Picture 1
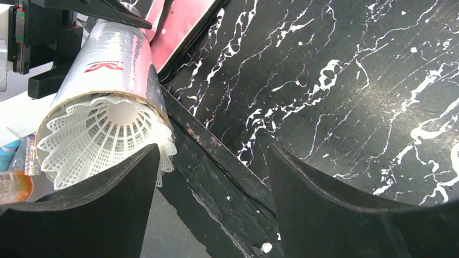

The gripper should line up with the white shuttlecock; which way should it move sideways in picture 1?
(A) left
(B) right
A

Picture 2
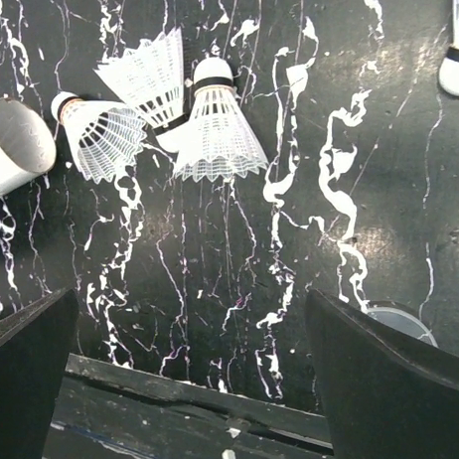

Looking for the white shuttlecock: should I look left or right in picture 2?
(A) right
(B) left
B

